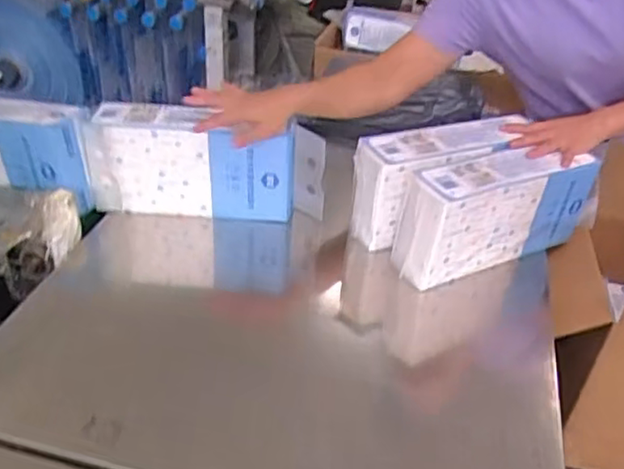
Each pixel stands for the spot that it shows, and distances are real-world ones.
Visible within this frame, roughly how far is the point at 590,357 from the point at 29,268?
828 millimetres

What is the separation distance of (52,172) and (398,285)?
0.54 m

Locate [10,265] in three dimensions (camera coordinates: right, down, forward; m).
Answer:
(-0.436, 0.045, 0.926)

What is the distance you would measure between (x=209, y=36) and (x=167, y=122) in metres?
0.70

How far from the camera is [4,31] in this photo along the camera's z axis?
1.56m

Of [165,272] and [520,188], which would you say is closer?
[520,188]

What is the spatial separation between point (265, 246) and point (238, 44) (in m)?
0.84

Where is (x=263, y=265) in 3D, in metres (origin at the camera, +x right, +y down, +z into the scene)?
(-0.084, 0.053, 1.099)

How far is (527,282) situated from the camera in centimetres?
110.2

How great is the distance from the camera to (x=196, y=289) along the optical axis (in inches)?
43.69

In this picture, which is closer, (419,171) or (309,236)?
(419,171)

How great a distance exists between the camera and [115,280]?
107.3 centimetres

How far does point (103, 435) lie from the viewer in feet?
2.27

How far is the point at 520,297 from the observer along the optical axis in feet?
3.68

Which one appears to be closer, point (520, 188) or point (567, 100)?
point (520, 188)

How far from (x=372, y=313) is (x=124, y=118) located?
50.0cm

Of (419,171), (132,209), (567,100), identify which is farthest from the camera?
(567,100)

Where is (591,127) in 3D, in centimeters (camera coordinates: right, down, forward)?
(43.9, -16.8, 100.9)

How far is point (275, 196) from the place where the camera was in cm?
101.1

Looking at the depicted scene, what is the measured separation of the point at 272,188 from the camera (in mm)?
1000

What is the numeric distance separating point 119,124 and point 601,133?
2.413 ft

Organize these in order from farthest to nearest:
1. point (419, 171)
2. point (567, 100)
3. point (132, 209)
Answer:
point (567, 100), point (132, 209), point (419, 171)

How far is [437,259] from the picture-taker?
3.012 feet
